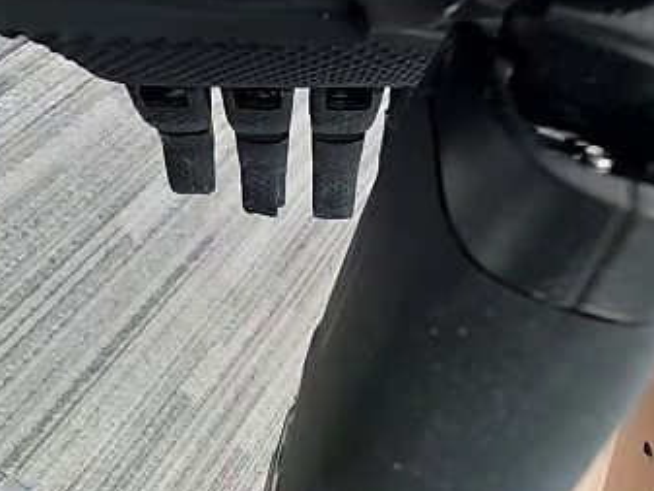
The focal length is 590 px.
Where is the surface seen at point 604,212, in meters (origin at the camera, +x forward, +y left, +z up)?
(0.051, -0.024, 0.003)

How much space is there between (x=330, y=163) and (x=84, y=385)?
0.554 metres

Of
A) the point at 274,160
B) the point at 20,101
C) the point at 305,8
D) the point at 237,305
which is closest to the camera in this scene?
the point at 305,8

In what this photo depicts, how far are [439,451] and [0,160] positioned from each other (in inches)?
24.52

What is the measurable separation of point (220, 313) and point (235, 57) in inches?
26.20

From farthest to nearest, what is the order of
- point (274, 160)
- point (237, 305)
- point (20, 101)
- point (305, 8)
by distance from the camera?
1. point (237, 305)
2. point (20, 101)
3. point (274, 160)
4. point (305, 8)

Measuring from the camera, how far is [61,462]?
60.0 cm

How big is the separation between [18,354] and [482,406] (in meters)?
0.611

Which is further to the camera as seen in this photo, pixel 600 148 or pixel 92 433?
pixel 92 433

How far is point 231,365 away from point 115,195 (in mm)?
249

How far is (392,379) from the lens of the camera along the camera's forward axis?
0.220 ft

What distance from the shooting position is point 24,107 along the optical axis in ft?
1.948

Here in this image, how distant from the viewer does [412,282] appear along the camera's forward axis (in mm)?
62

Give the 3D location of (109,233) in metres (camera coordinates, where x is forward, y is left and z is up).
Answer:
(0.644, 0.239, 0.013)

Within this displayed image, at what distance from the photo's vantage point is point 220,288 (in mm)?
730

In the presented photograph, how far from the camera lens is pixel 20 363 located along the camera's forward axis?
1.907 feet

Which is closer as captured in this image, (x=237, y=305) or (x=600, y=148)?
(x=600, y=148)

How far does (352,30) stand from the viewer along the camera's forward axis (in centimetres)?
5.7

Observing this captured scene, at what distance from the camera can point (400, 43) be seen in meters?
0.064

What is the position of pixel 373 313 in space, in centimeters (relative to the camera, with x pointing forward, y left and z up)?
(6.7, -0.5, -0.7)

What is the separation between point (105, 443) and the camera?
2.064ft

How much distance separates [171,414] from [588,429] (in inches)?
26.19

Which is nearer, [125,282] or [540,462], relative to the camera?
[540,462]
